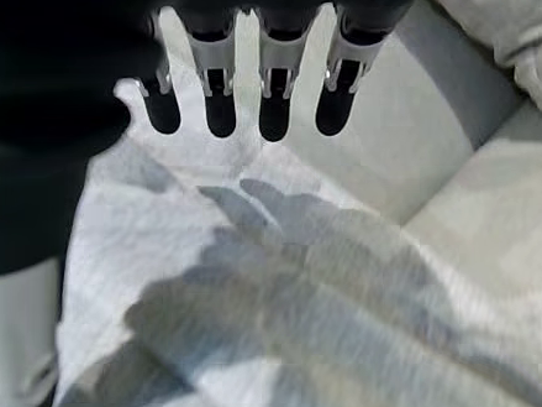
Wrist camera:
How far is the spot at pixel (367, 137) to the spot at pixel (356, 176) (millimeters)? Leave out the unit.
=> 38
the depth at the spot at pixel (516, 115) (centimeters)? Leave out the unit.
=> 40.4
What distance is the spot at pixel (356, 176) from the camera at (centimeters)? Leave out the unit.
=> 39.2
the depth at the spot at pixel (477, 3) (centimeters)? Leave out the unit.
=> 30.2
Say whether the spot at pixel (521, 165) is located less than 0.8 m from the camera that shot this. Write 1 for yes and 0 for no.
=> 1
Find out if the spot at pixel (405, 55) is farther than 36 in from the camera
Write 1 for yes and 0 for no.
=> 0
